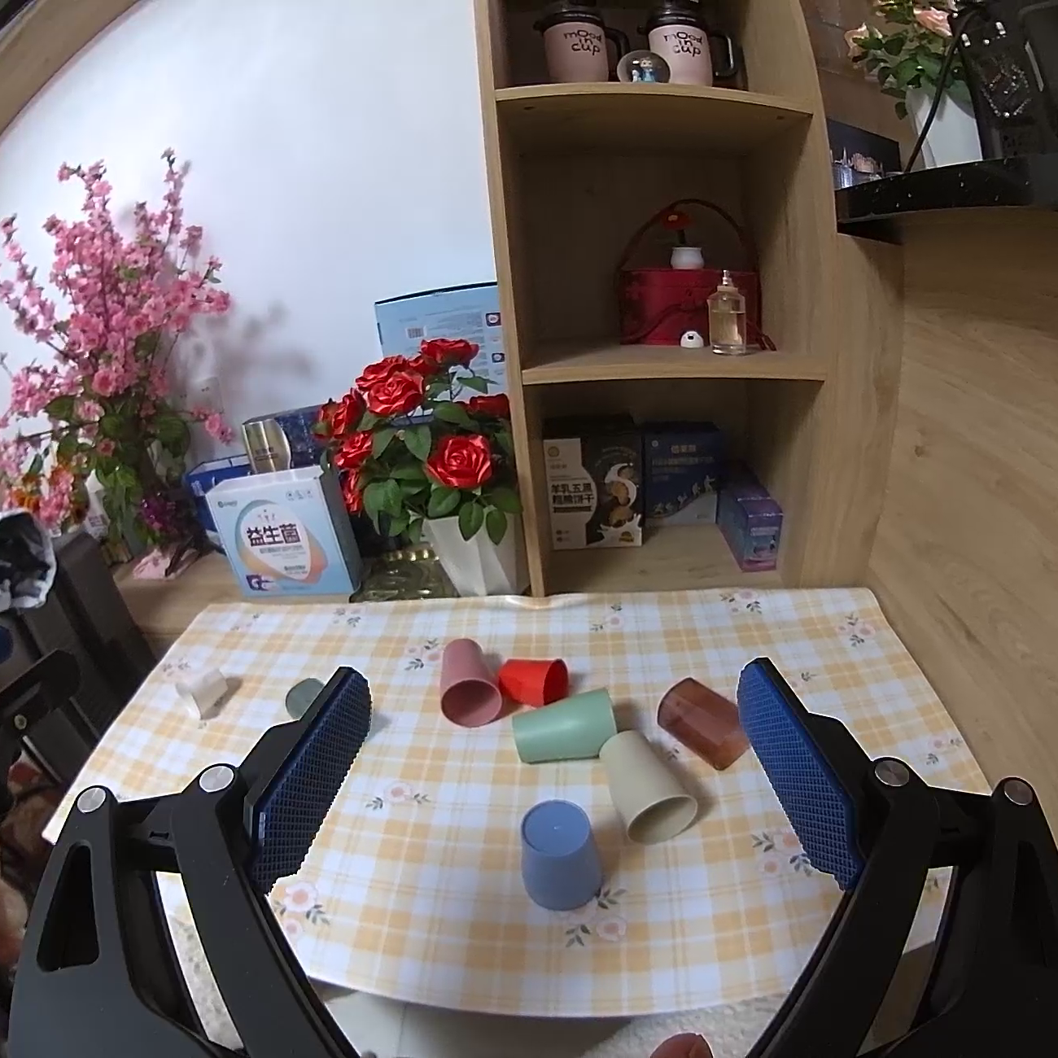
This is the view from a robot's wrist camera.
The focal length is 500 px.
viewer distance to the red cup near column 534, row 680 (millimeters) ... 560
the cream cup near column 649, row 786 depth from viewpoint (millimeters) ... 405
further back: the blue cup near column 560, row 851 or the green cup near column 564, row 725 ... green cup
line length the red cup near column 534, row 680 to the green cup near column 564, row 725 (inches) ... 3.1
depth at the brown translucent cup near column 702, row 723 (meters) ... 0.477
